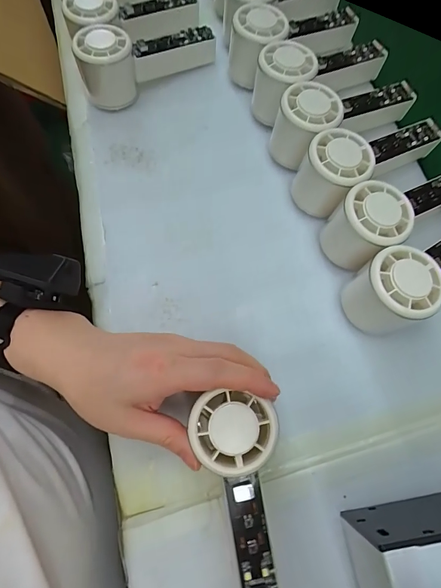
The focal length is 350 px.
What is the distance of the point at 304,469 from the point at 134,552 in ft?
0.44

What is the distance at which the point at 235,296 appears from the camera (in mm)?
323

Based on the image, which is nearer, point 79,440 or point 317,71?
point 79,440

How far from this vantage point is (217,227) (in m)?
0.34

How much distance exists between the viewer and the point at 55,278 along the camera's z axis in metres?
0.26

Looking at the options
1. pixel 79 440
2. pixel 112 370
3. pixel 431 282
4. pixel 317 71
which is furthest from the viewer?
pixel 317 71

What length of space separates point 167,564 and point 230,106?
43.3 cm

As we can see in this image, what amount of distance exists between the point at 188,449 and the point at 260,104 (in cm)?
33.0

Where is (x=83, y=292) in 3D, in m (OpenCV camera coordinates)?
(-0.127, -0.001, 0.326)

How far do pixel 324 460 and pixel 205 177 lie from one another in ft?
0.90

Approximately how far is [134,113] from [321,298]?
279mm

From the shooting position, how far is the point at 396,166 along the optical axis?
0.35 m

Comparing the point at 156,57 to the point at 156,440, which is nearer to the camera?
the point at 156,440

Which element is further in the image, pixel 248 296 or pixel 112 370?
pixel 248 296

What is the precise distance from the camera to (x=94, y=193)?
35.5cm

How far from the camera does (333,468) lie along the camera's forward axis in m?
0.26

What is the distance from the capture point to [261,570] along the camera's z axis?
219mm

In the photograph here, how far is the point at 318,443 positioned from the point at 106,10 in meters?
0.46

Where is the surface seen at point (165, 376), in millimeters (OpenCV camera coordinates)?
(-34, 51, 220)

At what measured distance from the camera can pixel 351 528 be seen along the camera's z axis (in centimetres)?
25.0

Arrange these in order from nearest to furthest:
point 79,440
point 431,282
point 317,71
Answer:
point 431,282 < point 79,440 < point 317,71

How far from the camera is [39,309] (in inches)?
10.65

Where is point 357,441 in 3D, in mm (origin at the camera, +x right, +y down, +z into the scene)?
(105, 113, 271)
